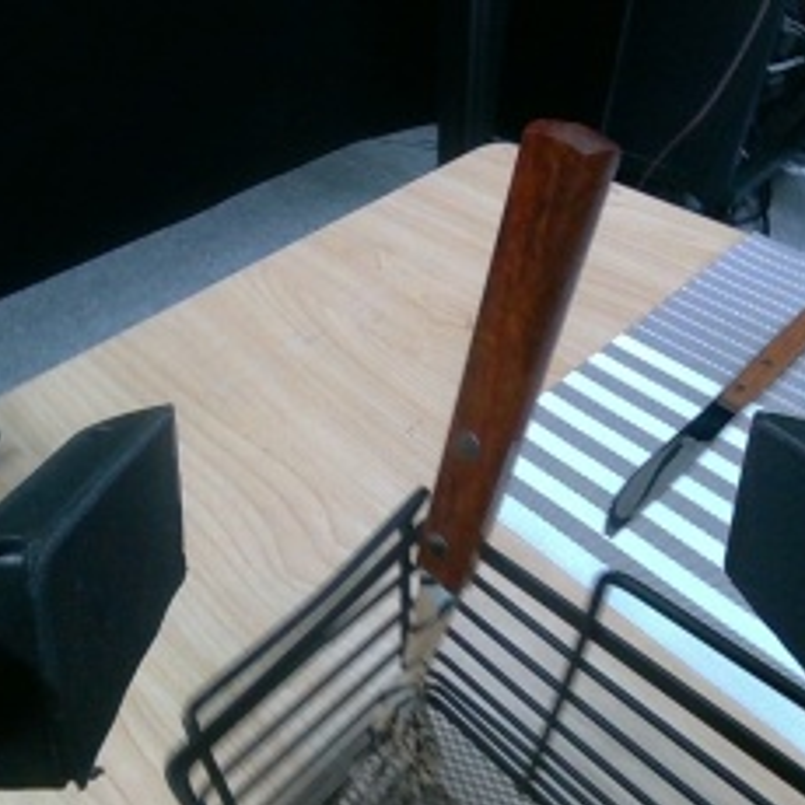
(1) I'd like the distance from the camera to the upright wooden-handled utensil.
Solution: approx. 138 mm
(2) What does the upright wooden-handled utensil measure across?
Solution: approx. 15 mm
(3) What does the upright wooden-handled utensil measure lengthwise?
Solution: approx. 96 mm
(4) please estimate depth for the wooden-handled knife
Solution: approx. 374 mm
